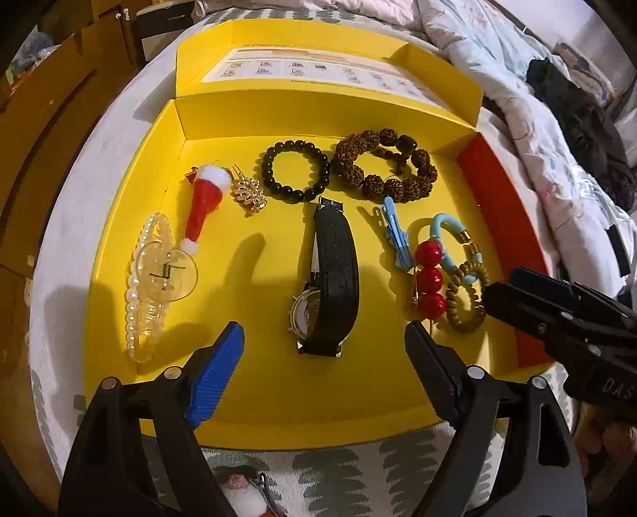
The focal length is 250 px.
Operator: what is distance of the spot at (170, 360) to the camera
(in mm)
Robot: 131 mm
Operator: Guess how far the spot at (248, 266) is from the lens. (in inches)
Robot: 7 in
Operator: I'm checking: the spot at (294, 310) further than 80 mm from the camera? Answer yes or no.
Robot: yes
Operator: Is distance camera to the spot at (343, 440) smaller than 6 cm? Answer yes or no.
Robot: no
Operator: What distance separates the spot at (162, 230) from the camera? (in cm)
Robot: 16 cm
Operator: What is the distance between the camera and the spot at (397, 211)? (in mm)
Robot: 202 mm
